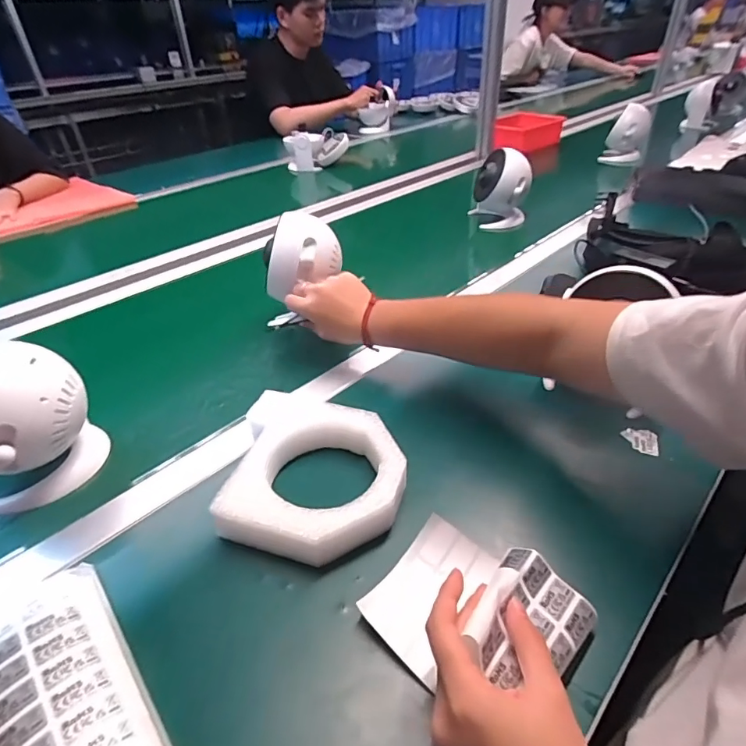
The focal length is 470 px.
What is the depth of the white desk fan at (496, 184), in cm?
93.4
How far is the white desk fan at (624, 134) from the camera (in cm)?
130.9
